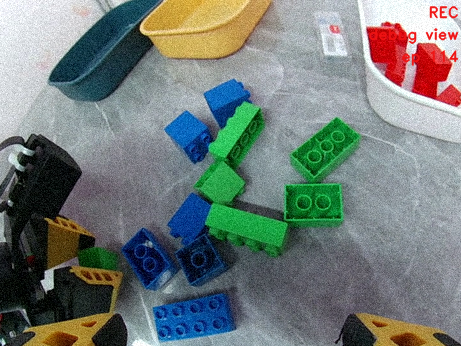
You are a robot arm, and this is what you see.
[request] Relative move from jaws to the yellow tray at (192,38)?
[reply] 5.1 cm left, then 12.7 cm up, then 30.2 cm forward
